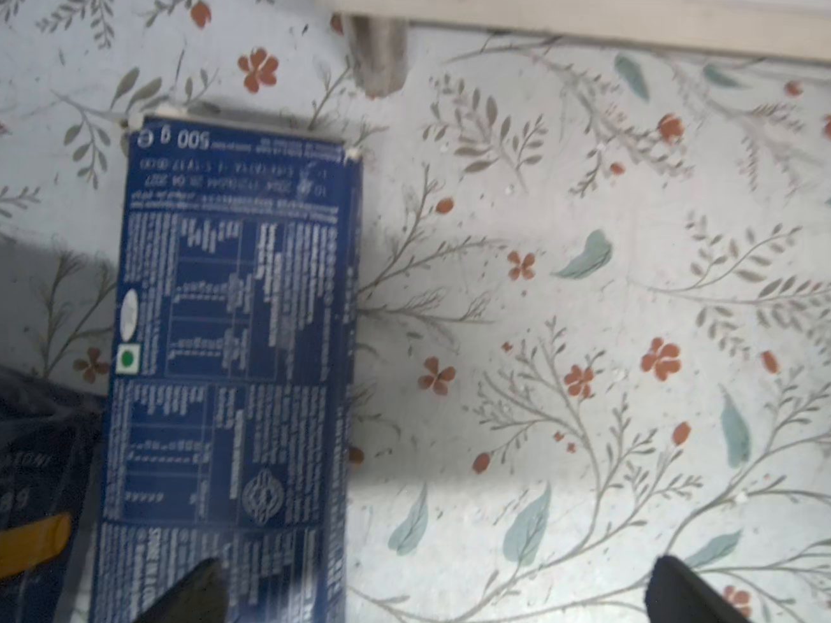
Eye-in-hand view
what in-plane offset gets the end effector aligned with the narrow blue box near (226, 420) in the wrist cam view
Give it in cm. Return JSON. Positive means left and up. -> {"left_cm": 6.3, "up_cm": 0.9}
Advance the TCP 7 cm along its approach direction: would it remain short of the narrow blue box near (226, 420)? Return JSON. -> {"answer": false}
